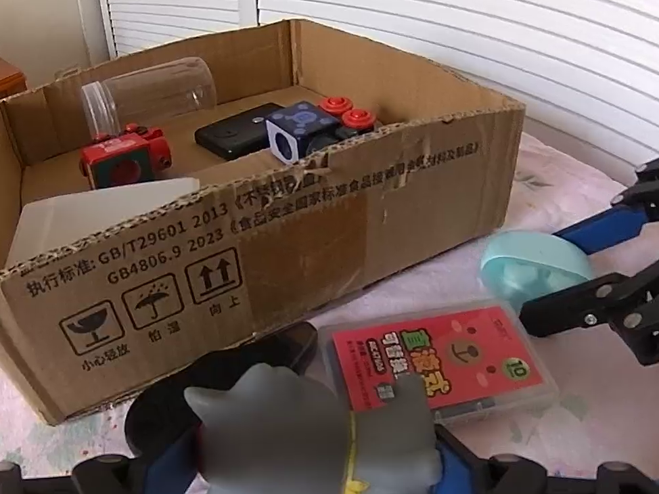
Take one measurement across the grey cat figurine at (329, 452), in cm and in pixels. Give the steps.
Physical size ≈ 6.2 cm
Opposite edges: (198, 443), (440, 460)
Apparent size = √((440 − 198)² + (460 − 443)²) = 243 px
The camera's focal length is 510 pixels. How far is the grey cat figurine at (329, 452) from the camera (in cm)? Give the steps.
Distance = focal length × physical size / apparent size = 510 × 6.2 / 243 = 13.0 cm
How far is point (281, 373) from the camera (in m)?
0.133
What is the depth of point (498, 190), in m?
0.236
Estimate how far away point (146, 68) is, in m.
0.311
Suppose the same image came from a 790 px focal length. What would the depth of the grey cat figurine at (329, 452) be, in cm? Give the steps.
Distance = focal length × physical size / apparent size = 790 × 6.2 / 243 = 20.2 cm
